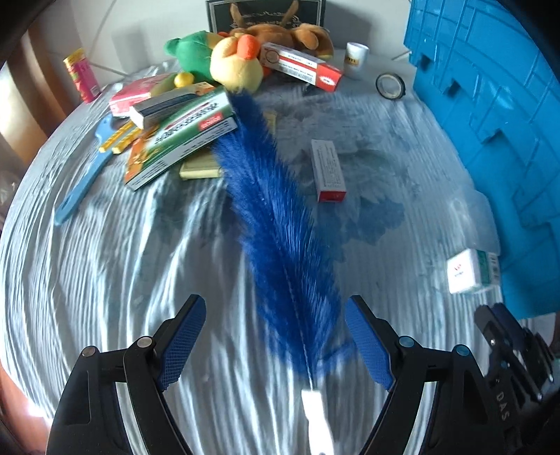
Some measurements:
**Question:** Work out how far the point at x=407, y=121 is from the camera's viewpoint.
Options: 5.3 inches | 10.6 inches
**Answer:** 10.6 inches

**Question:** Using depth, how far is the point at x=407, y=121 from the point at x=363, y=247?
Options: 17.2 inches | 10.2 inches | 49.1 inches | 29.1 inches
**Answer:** 10.2 inches

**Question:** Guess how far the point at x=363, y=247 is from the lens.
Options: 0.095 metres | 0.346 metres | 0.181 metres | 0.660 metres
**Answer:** 0.181 metres

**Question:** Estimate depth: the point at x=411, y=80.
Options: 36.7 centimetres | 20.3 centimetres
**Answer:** 36.7 centimetres

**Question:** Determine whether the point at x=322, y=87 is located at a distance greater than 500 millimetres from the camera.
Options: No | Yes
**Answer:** No

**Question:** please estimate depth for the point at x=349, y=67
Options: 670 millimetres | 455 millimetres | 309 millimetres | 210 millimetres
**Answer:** 309 millimetres

